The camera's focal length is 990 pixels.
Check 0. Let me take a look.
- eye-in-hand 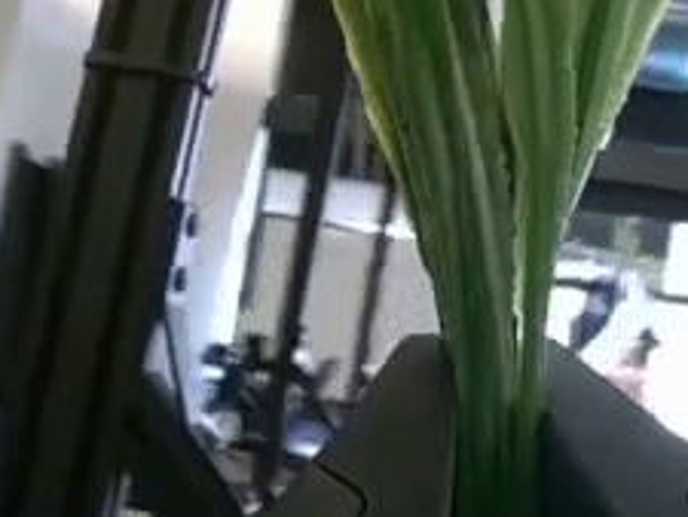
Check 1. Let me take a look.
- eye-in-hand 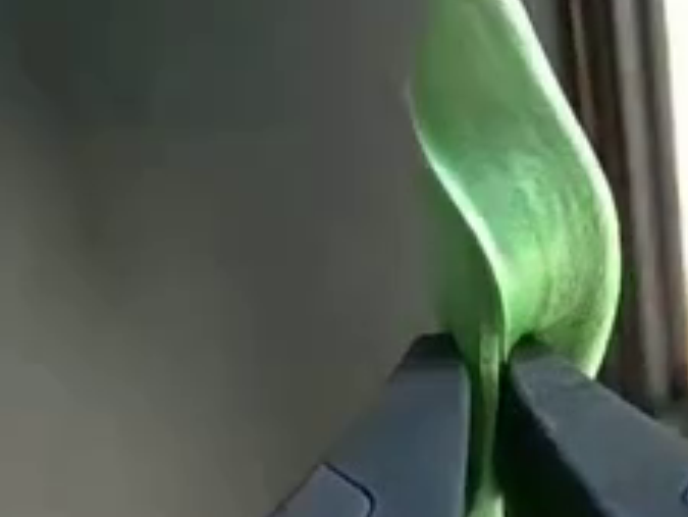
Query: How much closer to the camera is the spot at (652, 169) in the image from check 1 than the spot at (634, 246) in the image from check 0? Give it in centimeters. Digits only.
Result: 391.4
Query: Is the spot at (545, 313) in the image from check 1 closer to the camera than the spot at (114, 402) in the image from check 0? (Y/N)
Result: Y.
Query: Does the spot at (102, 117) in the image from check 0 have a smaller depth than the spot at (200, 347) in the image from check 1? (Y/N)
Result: N.
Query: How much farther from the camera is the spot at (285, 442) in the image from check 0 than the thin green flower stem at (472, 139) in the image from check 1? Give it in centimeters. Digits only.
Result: 144.9
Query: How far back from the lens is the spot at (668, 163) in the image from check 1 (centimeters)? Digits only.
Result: 30.7
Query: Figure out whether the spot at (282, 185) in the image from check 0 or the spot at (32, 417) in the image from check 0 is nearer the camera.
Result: spot at (32, 417) in the image from check 0
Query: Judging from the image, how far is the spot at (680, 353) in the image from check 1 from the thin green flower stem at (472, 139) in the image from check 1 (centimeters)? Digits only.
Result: 26.0
